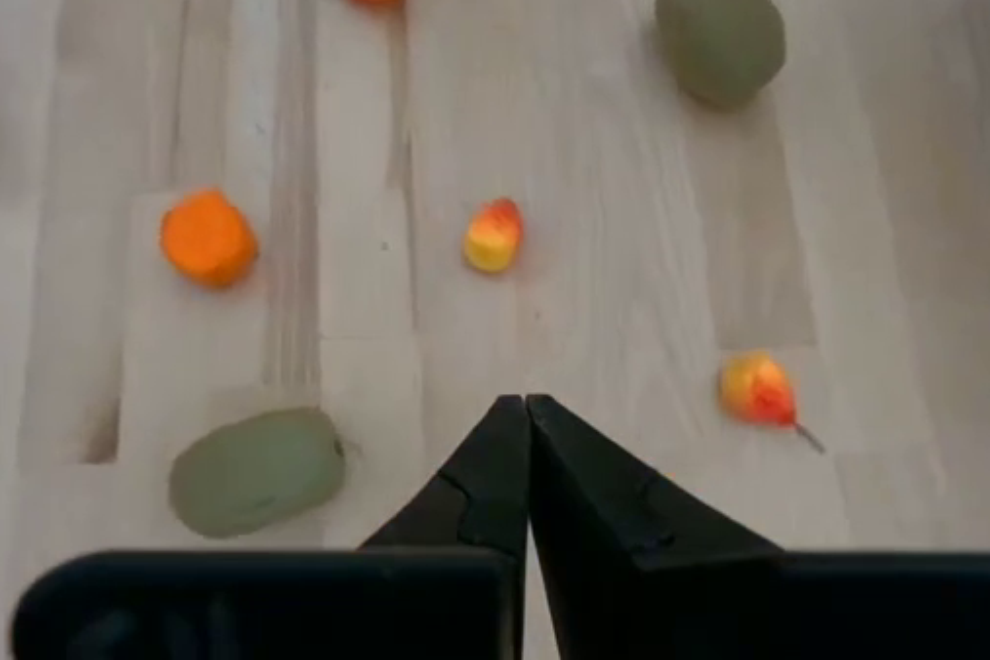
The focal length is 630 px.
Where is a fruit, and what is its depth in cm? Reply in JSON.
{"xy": [207, 233], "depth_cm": 27.8}
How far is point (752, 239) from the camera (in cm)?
30.6
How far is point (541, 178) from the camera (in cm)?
31.3
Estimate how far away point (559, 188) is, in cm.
31.2
